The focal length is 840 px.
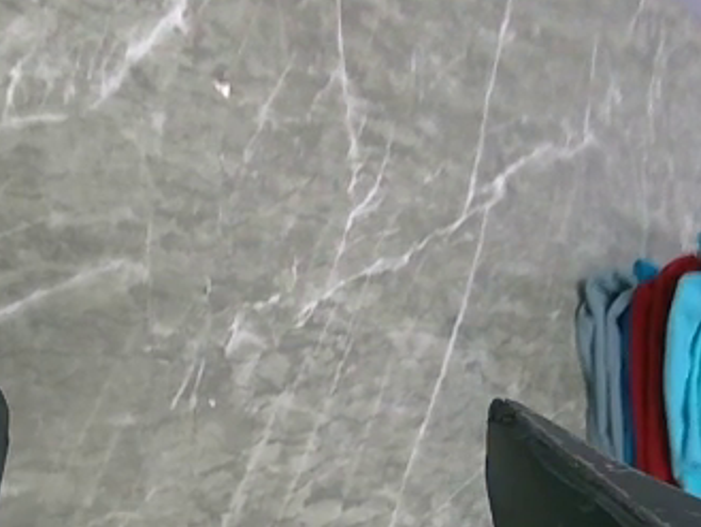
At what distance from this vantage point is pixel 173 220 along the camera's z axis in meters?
0.392

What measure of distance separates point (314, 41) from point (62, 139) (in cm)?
17.5

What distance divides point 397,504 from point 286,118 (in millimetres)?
224

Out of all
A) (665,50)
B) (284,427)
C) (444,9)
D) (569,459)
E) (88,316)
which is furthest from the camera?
(665,50)

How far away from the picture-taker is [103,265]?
36.3 centimetres

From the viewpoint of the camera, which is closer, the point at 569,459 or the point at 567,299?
the point at 569,459

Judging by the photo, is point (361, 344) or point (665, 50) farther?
point (665, 50)

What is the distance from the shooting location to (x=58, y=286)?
0.346 m

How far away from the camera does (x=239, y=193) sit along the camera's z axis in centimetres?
42.4

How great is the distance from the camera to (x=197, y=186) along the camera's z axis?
0.406 meters

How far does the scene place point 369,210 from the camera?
49.0 cm

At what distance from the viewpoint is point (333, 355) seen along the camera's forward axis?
17.83 inches

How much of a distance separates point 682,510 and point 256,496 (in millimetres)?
329

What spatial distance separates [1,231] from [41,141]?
1.75 inches

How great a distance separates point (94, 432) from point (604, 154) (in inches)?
19.62

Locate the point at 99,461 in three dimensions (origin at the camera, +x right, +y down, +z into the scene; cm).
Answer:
(-10.8, 8.5, 34.6)

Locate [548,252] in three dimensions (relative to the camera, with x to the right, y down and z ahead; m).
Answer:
(0.142, -0.007, 0.619)

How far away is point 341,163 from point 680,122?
1.516 feet

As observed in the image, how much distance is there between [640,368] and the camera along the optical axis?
590 mm

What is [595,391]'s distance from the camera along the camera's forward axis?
2.031 ft

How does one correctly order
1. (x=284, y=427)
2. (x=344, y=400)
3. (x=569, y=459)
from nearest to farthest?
(x=569, y=459), (x=284, y=427), (x=344, y=400)

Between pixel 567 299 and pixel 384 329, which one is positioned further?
pixel 567 299

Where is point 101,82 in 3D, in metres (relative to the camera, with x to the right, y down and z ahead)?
(-0.114, -0.082, 0.377)
